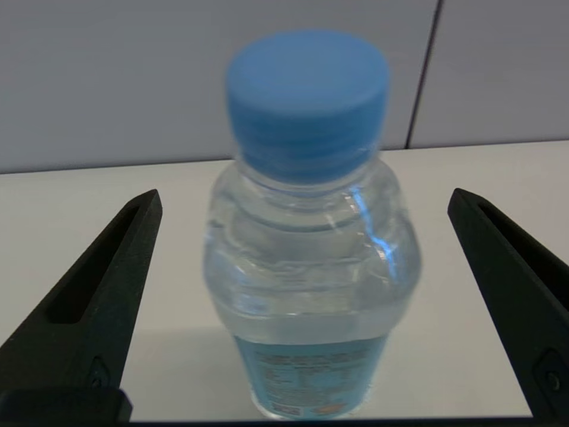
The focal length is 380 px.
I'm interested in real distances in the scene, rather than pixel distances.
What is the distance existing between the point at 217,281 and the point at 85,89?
17.0 centimetres

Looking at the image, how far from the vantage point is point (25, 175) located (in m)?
0.33

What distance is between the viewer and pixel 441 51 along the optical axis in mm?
264

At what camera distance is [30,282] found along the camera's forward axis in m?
0.25

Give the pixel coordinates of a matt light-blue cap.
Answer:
(309, 101)

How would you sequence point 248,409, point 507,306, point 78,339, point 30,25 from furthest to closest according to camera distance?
point 30,25
point 248,409
point 507,306
point 78,339

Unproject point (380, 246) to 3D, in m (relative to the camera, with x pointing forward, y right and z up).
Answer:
(0.259, 0.065, -0.022)

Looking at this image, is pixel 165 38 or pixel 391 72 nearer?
pixel 165 38

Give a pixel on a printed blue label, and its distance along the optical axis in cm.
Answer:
[312, 367], 12.5 cm

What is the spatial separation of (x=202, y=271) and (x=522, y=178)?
0.25 meters

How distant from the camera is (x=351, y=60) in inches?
10.34

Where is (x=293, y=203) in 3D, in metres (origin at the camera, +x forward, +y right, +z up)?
(0.280, 0.006, 0.007)

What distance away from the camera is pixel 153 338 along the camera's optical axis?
22.4 cm

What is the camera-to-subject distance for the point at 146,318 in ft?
0.76

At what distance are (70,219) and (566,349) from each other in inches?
12.17

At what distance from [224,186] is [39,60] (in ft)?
0.50

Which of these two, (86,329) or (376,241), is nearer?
(86,329)

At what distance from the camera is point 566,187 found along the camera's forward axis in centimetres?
29.1

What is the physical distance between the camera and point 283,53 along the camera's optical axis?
25.8 centimetres
